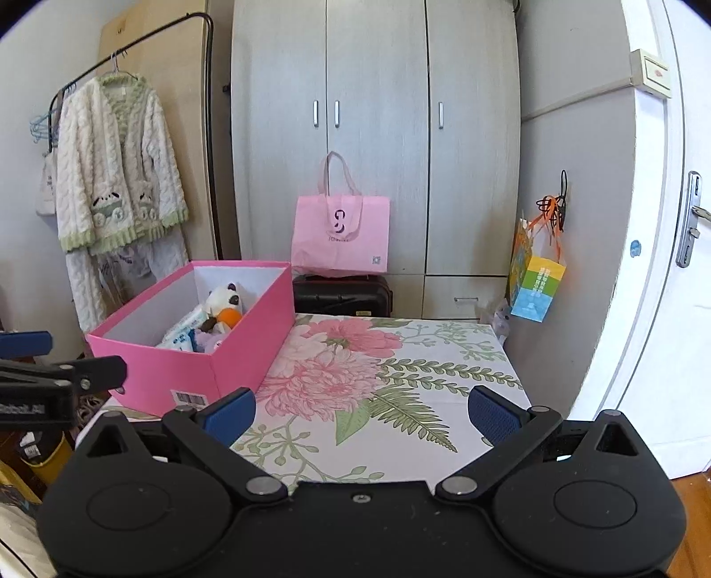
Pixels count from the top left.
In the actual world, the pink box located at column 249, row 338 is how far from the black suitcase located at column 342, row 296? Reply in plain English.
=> distance from the pink box located at column 249, row 338 to the black suitcase located at column 342, row 296 is roughly 65.8 centimeters
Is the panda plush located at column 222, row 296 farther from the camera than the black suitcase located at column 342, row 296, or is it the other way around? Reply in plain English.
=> Depth comparison of the panda plush located at column 222, row 296 and the black suitcase located at column 342, row 296: the farther is the black suitcase.
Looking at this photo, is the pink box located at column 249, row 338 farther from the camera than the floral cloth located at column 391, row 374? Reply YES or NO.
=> NO.
